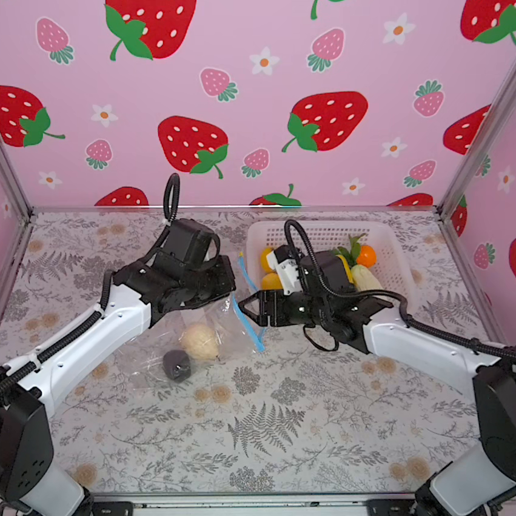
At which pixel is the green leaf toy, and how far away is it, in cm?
(356, 248), 106.7 cm
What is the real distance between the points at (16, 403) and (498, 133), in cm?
115.2
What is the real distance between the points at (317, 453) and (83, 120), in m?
0.893
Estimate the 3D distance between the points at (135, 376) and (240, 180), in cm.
58.0
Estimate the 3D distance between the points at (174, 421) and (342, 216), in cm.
71.5
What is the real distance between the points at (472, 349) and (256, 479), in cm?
47.5
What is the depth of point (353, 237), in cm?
107.1
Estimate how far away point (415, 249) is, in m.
1.157
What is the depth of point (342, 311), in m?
0.674
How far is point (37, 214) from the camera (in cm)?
125.5
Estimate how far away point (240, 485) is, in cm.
80.1
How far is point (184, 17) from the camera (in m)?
0.882
